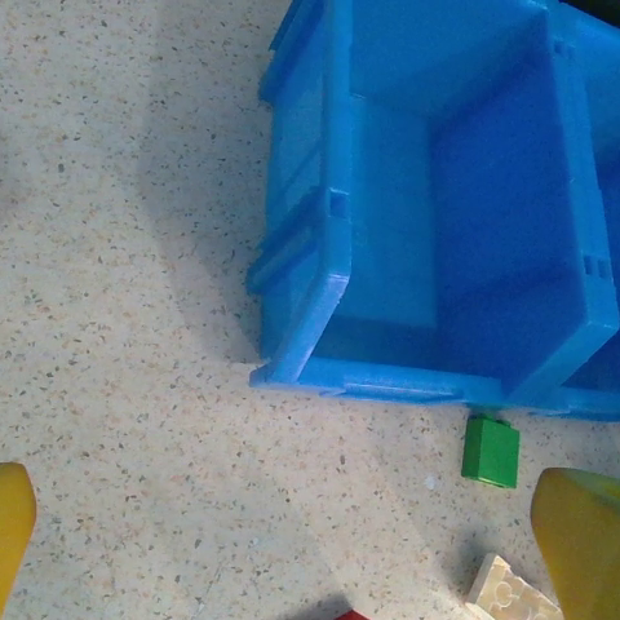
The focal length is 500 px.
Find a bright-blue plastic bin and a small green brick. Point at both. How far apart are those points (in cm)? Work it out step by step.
Bright-blue plastic bin: at (464, 145), depth ≈ 34.1 cm
Small green brick: at (494, 442), depth ≈ 32.4 cm
Difference across the image ≈ 19.8 cm
Depth difference = 34.1 - 32.4 = 1.7 cm
Straight-line distance = √(difference across the image² + depth difference²) = √(19.8² + 1.7²) = 19.9 cm
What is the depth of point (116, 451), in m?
0.256
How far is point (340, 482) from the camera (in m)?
0.295
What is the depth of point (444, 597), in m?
0.301
